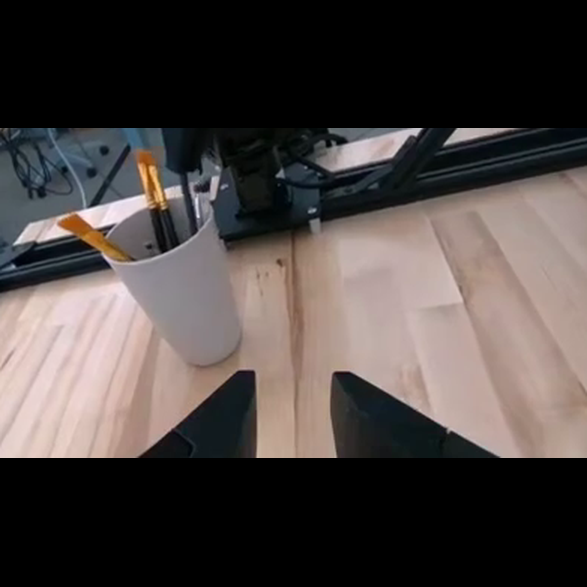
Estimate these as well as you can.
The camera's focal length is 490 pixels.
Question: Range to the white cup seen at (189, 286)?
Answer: 34.4 centimeters

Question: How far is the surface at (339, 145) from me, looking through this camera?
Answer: 66.8 centimeters

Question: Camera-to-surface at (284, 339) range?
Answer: 40.8 centimeters

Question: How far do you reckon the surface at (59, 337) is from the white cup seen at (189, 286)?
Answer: 22.3 centimeters

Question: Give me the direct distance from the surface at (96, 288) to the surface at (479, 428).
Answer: 42.3 centimeters

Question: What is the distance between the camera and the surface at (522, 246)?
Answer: 43.2 centimeters

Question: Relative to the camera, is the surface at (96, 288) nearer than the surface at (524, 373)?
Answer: no

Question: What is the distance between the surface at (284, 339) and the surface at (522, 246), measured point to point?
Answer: 21.8 centimeters

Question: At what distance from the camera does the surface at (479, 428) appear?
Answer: 30.8 centimeters

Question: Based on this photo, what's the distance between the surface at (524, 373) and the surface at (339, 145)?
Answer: 42.9 centimeters

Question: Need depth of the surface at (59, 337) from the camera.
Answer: 48.2 centimeters

